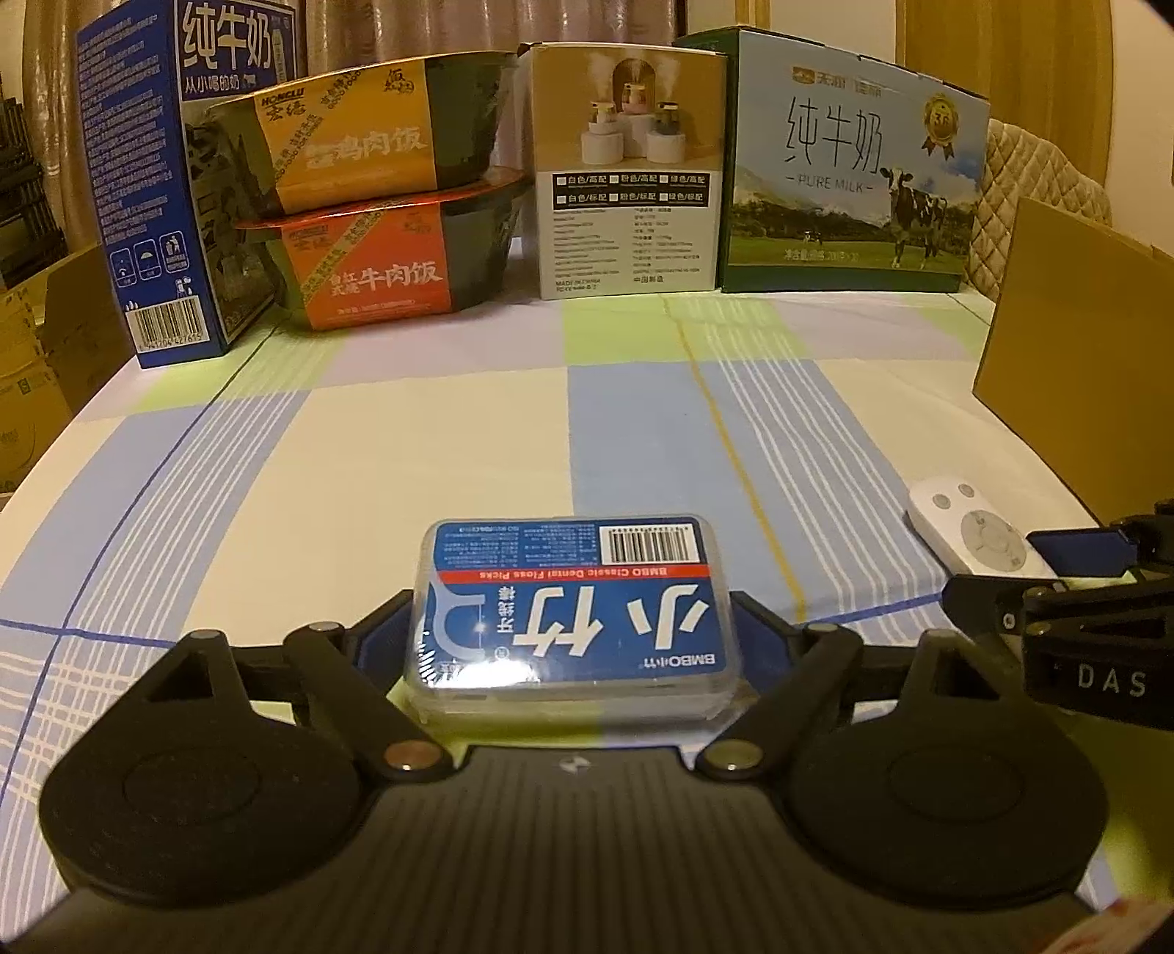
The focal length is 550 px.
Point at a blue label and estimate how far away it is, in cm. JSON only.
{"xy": [527, 601], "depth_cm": 12.9}
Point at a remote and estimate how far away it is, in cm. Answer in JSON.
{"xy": [960, 525], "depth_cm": 17.3}
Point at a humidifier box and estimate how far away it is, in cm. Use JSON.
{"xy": [621, 127], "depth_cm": 30.0}
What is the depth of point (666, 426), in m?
0.245
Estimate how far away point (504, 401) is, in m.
0.264
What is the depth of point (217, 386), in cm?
28.9
